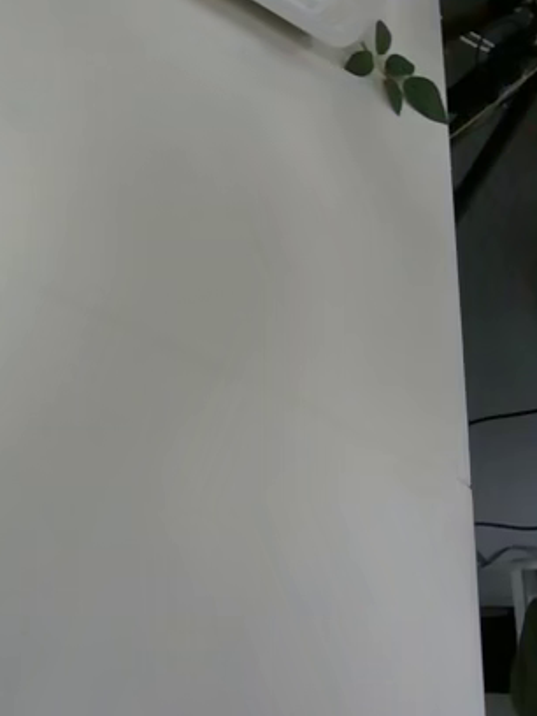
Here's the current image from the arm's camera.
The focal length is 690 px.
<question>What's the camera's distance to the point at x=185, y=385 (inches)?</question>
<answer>approx. 18.0 inches</answer>
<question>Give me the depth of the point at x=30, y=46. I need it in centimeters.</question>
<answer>approx. 51.0 centimeters</answer>
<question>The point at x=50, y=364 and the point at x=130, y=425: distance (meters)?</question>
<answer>approx. 0.062 meters</answer>
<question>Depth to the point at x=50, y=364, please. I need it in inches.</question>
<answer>approx. 16.1 inches</answer>
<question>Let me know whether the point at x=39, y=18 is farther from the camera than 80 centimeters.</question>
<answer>no</answer>
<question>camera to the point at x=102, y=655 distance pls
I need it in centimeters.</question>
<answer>approx. 36.1 centimeters</answer>
